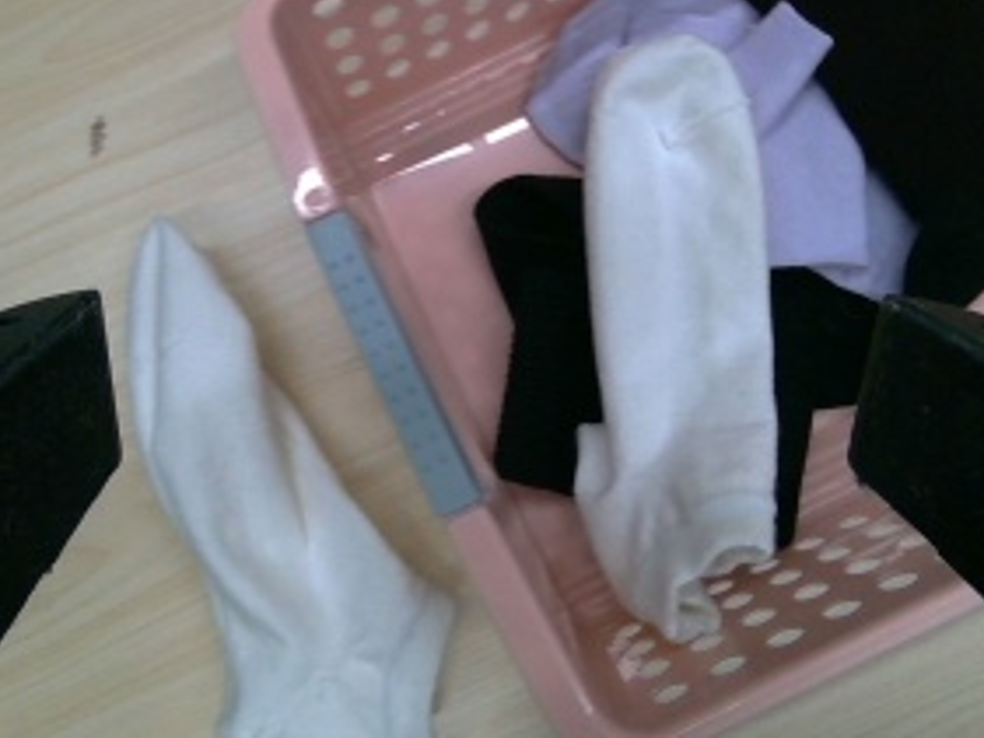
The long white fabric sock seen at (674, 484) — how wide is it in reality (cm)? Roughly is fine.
~5 cm.
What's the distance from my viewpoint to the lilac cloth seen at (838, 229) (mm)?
~244 mm.
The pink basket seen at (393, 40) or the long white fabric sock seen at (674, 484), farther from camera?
The pink basket.
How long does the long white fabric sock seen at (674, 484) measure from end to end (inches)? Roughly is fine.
~7 in.
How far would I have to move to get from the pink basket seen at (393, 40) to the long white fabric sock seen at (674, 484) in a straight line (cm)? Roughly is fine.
~16 cm.
